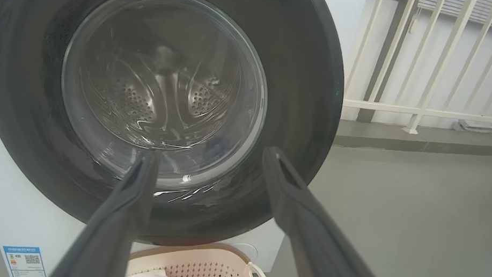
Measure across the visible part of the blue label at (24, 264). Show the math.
Real size: about 7.5 cm
Endpoints: (8, 264), (43, 264)
Size in pixels = 43 - 8 = 35 px
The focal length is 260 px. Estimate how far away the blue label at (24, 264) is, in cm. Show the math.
Distance from the camera = focal length * real size / size in pixels = 260 * 7.5 / 35 = 55.7 cm
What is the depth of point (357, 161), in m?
1.441
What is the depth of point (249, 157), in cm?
47.6
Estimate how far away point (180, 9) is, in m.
0.391
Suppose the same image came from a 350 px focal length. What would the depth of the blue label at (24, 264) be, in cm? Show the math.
Distance from the camera = focal length * real size / size in pixels = 350 * 7.5 / 35 = 75.0 cm
